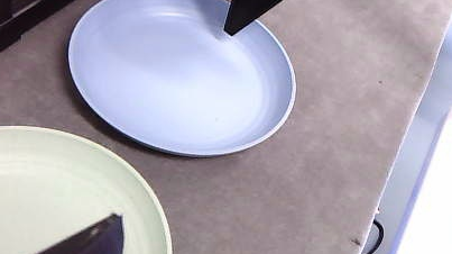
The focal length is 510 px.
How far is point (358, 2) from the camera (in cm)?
64.5
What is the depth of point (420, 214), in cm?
47.6
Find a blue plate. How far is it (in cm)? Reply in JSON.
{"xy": [191, 90], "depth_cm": 46.6}
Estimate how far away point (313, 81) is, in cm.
53.1
